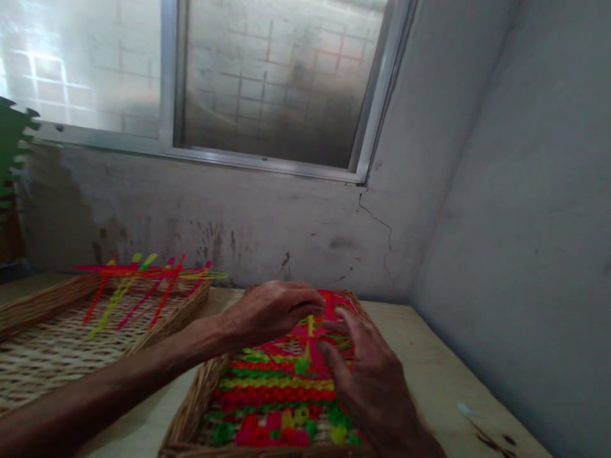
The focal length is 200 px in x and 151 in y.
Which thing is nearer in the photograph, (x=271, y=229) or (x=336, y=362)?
(x=336, y=362)

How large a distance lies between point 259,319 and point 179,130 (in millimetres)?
829

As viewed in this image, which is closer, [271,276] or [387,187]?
[387,187]

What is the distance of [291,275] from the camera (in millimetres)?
736

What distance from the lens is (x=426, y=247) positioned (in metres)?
0.71

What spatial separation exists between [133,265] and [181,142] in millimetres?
540

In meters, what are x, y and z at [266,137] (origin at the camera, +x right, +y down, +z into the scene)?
(-0.134, -0.427, 0.708)

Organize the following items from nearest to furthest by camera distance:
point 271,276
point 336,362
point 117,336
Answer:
point 336,362 → point 117,336 → point 271,276

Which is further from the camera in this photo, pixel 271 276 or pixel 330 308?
pixel 271 276

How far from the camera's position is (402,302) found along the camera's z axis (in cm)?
76.6

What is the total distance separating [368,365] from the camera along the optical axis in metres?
0.17

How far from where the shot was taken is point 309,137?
0.71 m

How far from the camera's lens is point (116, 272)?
573 mm

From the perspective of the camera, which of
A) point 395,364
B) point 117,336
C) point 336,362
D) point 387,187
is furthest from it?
point 387,187

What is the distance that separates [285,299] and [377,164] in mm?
620

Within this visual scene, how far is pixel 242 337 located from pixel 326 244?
54.0 cm

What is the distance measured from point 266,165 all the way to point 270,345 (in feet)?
2.15

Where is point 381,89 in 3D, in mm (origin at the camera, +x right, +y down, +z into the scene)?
(243, -588, 615)

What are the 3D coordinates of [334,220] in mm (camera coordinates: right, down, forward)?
(103, -36, 678)

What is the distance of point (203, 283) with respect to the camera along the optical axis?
0.58 meters

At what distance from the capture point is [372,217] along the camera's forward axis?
67.9cm

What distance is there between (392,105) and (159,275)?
0.94m

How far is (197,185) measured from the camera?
2.092 feet
